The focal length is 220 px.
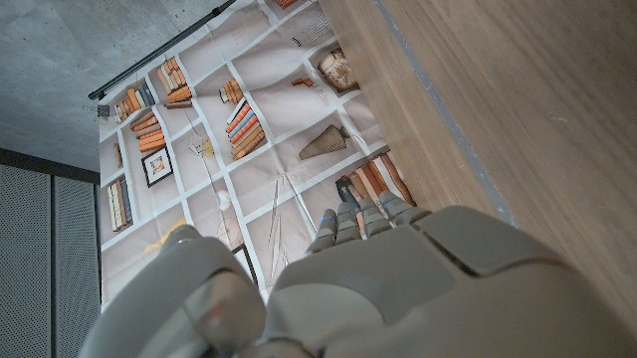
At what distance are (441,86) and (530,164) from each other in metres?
0.12

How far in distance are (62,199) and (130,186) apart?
93.1cm

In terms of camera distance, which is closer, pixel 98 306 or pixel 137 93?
pixel 137 93

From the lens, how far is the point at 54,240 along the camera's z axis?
1109 mm

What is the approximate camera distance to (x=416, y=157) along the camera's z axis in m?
0.40

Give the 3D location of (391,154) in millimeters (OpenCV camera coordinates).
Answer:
(187, -67, 530)

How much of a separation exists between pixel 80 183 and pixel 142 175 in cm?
101.9

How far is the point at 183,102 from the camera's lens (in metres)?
0.72

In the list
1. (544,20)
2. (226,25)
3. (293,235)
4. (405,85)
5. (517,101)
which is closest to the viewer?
(544,20)

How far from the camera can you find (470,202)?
28.3 centimetres

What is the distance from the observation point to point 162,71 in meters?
0.81

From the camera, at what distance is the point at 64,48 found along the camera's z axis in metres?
0.80

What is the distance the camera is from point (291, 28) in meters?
0.71

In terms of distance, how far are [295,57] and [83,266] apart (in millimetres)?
1470

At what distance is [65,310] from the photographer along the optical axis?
3.455 feet

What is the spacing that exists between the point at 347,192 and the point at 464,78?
13.04 inches

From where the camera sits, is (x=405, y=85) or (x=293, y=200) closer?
(x=405, y=85)

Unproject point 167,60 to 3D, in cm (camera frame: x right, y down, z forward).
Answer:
(-53.7, -42.2, 81.5)

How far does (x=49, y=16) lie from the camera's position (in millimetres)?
724

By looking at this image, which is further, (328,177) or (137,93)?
(137,93)

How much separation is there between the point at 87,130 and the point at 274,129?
1114 millimetres

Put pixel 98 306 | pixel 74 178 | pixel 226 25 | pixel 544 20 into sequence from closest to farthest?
pixel 544 20 → pixel 226 25 → pixel 98 306 → pixel 74 178

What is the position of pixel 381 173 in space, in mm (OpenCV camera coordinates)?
(161, -25, 522)
